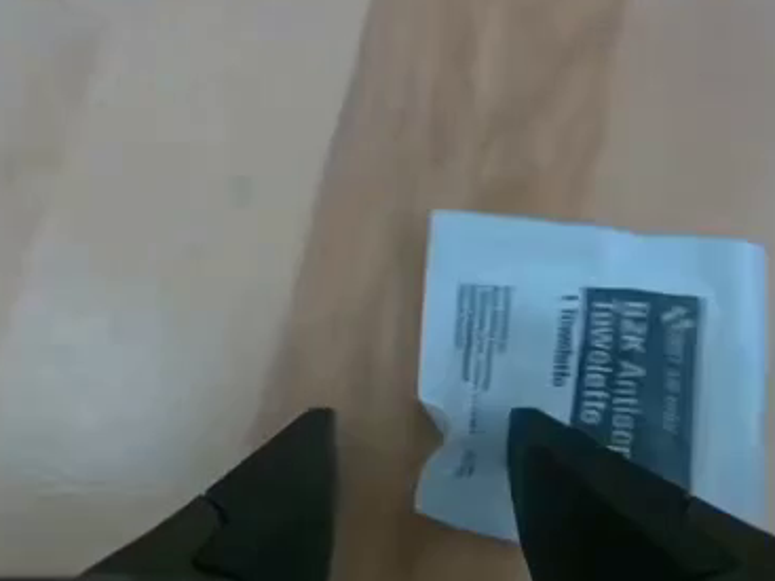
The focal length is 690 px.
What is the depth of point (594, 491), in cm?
7.6
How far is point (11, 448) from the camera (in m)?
0.119
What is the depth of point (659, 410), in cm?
11.9
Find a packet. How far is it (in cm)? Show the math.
Location: (594, 396)
Opposite edges: (421, 374), (763, 381)
Size in pixels = sqrt((763 - 421)^2 + (381 - 374)^2) = 342 px
True size: about 6.3 cm
Distance from the camera = focal length * true size / size in pixels = 690 * 6.3 / 342 = 12.7 cm
